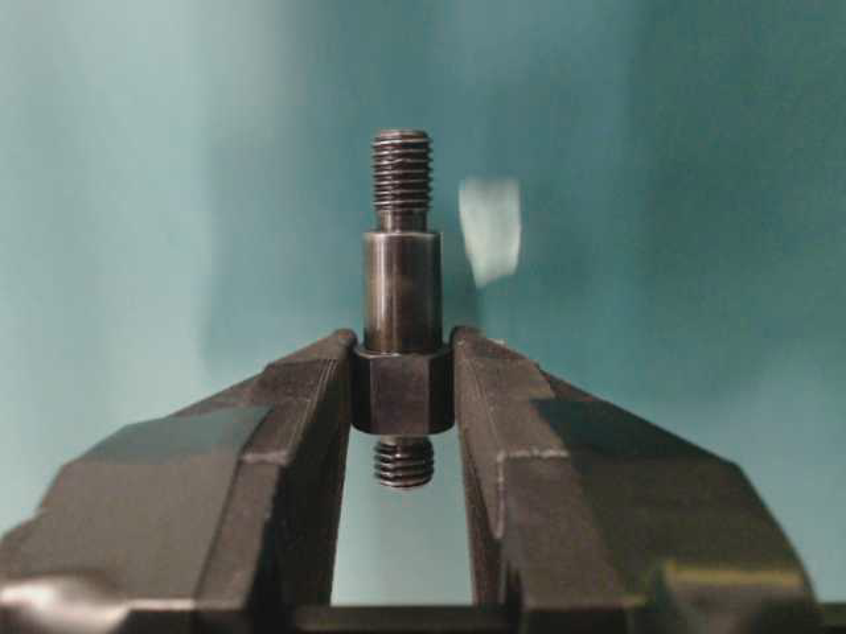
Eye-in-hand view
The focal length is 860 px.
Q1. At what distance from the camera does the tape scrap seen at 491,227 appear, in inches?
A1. about 7.0 in

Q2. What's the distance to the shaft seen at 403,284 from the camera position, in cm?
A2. about 15.4 cm

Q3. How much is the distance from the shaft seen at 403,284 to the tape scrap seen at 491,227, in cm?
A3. about 3.3 cm

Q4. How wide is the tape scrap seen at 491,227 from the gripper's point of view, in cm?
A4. about 1.2 cm

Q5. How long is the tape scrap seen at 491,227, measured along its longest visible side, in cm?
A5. about 2.1 cm

